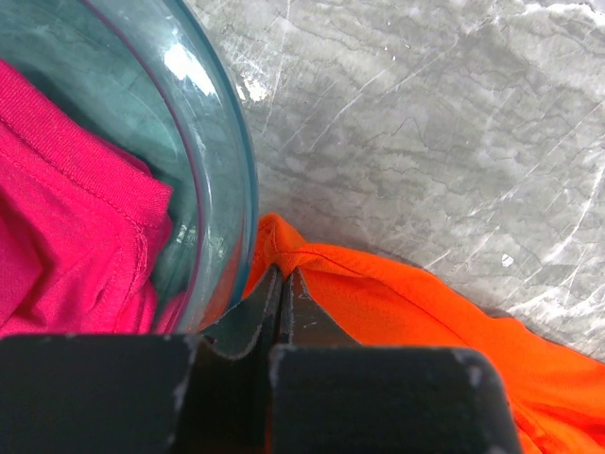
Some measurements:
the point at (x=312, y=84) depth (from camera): 17 centimetres.
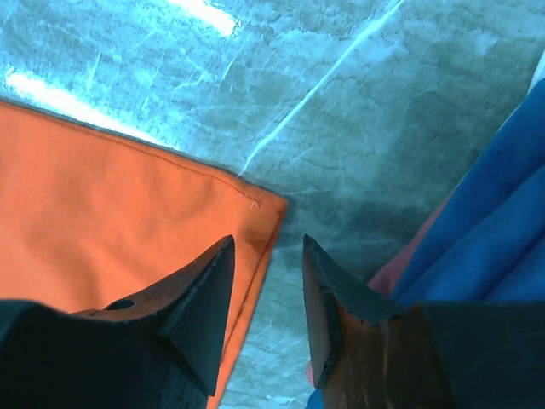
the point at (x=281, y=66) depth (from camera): 13 centimetres.
